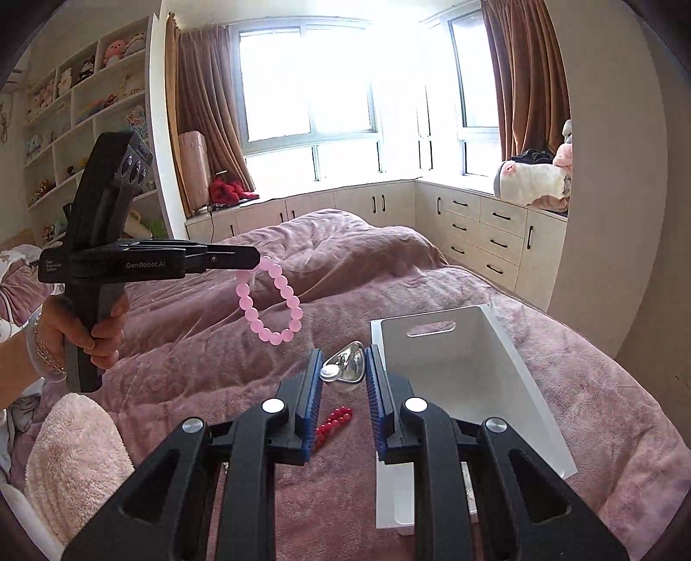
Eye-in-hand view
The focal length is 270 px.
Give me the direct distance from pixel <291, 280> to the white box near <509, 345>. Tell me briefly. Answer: The estimated distance from the white box near <509, 345> to pixel <291, 280> is 49.7 cm.
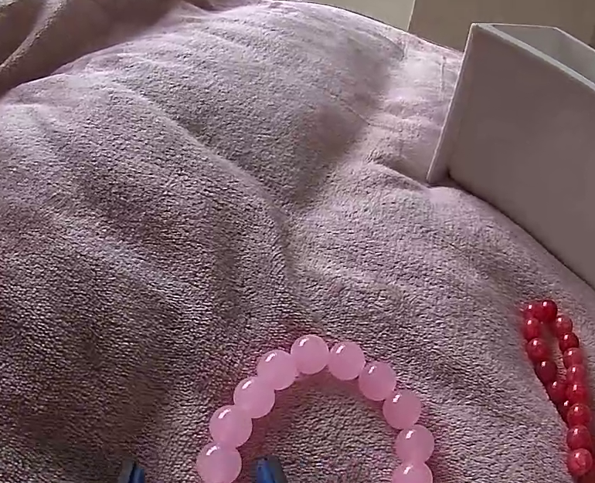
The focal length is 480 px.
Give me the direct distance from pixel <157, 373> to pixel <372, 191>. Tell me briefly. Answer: The estimated distance from pixel <372, 191> to pixel <157, 373> is 14.2 cm.
